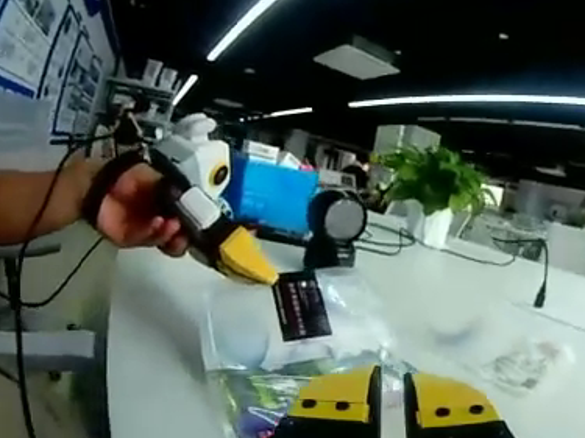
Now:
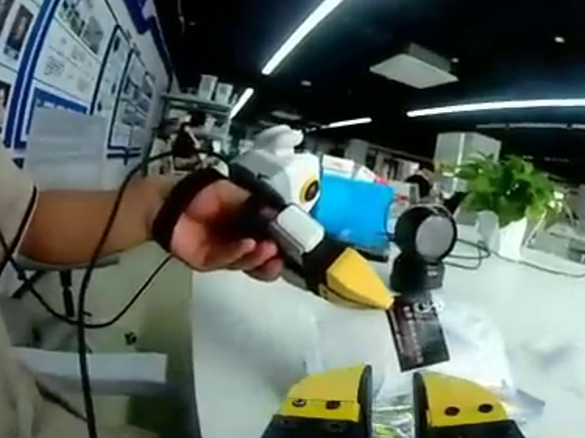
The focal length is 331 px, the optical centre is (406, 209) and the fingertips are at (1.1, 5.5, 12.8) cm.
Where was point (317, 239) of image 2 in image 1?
[214, 217]
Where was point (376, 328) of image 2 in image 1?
[262, 301]
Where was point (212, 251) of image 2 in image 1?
[130, 229]
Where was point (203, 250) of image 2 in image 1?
[123, 227]
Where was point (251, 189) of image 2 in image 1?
[164, 171]
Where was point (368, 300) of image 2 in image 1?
[255, 275]
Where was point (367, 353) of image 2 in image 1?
[254, 324]
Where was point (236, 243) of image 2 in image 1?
[149, 221]
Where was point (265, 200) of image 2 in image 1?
[174, 181]
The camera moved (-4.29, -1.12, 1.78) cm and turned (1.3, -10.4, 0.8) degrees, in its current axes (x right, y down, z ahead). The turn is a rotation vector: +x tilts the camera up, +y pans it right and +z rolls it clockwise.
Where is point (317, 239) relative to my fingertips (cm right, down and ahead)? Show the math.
In image 1: (214, 217)
Lens distortion: too large to triangulate
Estimated depth ≈ 20.9 cm
Right of the camera ≈ -5.8 cm
Down from the camera ≈ 1.9 cm
From the fingertips = (right, down, depth) - fingertips = (-5.8, 1.9, 20.9) - (1.1, 5.5, 12.8) = (-6.9, -3.6, 8.1) cm
Between the fingers? no
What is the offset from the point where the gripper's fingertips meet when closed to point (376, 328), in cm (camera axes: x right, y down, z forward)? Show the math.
In image 1: (262, 301)
Lens distortion: too large to triangulate
Estimated depth ≈ 20.3 cm
Right of the camera ≈ -2.0 cm
Down from the camera ≈ 7.7 cm
From the fingertips = (right, down, depth) - fingertips = (-2.0, 7.7, 20.3) - (1.1, 5.5, 12.8) = (-3.1, 2.2, 7.5) cm
Between the fingers? no
